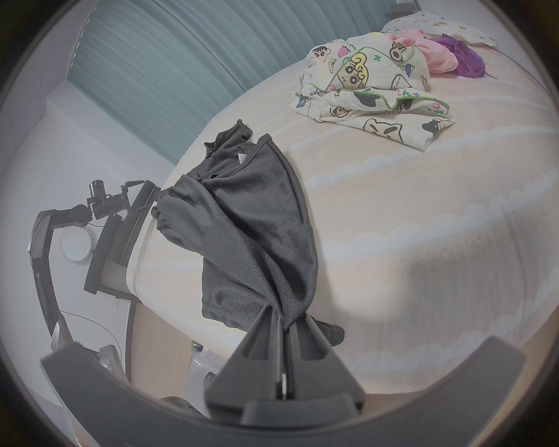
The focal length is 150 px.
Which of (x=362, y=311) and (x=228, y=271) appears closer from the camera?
(x=362, y=311)

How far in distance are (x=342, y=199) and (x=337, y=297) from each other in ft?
0.26

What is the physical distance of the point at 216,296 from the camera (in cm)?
12.5

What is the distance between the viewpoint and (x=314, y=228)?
0.406ft

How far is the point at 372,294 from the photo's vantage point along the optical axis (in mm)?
81

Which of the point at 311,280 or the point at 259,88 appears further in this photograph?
the point at 259,88

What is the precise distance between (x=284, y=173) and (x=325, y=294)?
124 millimetres

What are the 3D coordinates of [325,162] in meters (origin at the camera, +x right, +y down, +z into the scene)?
(0.050, -0.067, 0.153)

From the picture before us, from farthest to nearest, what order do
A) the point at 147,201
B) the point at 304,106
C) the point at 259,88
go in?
the point at 147,201 > the point at 259,88 > the point at 304,106

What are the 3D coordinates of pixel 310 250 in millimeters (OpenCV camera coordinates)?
(23, 19, 110)

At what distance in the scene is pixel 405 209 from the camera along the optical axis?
3.53 inches

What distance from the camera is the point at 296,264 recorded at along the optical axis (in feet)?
0.36

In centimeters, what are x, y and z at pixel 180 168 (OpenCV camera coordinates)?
(-53.0, -29.8, 69.1)

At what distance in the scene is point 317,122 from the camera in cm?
19.8

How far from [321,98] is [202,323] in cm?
32.2

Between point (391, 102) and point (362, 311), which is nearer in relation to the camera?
point (362, 311)

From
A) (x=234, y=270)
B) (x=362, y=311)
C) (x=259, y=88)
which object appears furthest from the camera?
(x=259, y=88)

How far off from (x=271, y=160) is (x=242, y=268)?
4.91 inches

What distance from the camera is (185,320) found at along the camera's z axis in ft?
0.53

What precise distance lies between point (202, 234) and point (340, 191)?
0.17 meters

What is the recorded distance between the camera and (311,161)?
16.3cm

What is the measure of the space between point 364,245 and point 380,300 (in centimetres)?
3.8

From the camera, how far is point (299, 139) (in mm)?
199
